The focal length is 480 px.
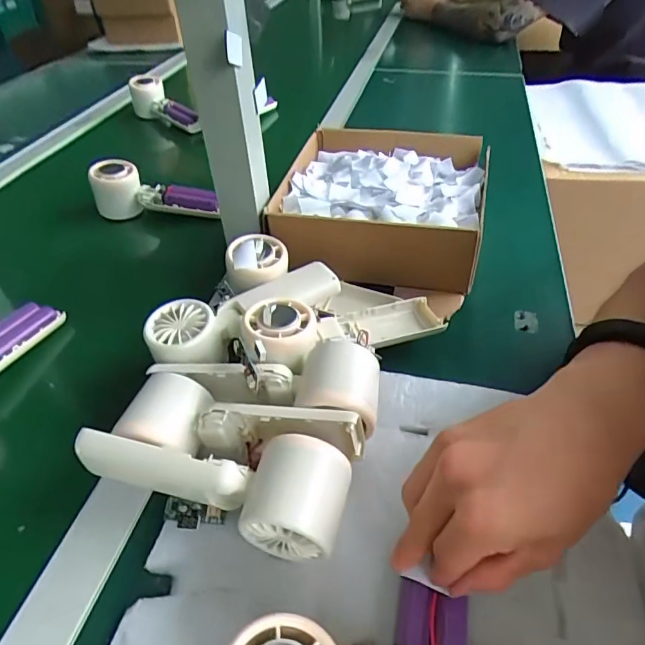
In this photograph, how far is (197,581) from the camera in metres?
0.280

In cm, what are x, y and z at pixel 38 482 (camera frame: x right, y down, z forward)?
(-27.6, 15.6, 46.4)

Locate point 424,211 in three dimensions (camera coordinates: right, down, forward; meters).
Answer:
(0.096, -0.103, 0.446)

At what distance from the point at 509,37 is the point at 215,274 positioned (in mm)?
1075

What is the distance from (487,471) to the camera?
207mm

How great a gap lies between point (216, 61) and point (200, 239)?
23.3 cm

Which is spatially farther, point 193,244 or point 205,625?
point 193,244

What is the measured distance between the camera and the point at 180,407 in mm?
322

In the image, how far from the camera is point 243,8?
0.365 m

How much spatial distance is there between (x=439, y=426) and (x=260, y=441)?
0.130 meters

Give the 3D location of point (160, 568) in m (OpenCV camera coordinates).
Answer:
(-0.098, 0.148, 0.288)

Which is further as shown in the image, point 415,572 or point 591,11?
point 591,11

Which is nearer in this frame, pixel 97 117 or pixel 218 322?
pixel 218 322

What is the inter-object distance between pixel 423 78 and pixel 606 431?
0.953 m

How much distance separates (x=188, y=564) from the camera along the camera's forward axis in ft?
0.941

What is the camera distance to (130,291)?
52.1cm

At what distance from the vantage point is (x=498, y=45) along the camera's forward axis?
1161 millimetres

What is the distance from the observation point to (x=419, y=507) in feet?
0.782

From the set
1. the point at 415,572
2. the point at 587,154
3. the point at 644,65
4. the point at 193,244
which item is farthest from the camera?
the point at 644,65

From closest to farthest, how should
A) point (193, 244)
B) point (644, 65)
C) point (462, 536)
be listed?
1. point (462, 536)
2. point (193, 244)
3. point (644, 65)

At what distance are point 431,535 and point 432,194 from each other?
0.346m

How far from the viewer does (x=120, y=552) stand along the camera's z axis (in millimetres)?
294

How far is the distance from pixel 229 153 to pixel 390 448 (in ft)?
0.917
